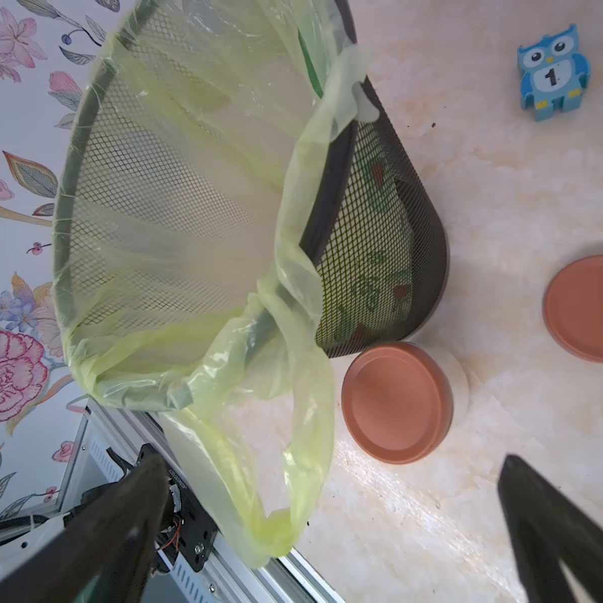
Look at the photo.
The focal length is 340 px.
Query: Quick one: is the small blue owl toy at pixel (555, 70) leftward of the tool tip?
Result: no
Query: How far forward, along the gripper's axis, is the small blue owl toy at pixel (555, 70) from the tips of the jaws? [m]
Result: approx. 0.299 metres
